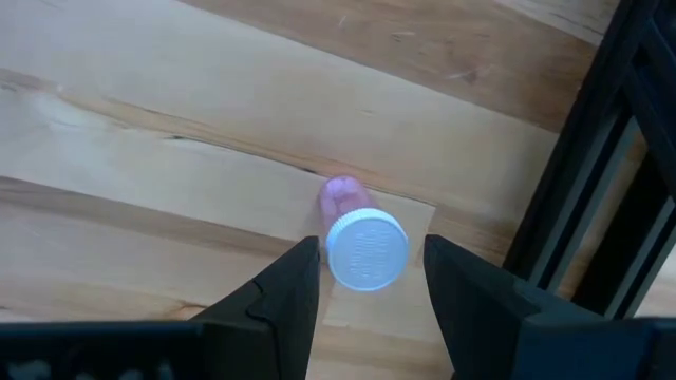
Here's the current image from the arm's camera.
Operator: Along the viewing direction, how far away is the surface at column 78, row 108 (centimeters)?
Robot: 13.8 cm
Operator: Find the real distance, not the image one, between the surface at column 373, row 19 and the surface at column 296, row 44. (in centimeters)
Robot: 3.5 cm
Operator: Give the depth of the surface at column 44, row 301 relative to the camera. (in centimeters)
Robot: 15.8 cm
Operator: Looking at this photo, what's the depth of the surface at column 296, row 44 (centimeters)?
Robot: 14.5 cm
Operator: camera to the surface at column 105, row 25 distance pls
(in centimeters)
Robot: 13.1 cm
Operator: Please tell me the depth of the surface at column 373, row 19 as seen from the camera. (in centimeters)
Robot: 14.7 cm
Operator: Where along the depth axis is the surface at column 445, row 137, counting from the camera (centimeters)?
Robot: 16.8 cm
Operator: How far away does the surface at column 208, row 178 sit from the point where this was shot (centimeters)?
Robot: 15.5 cm
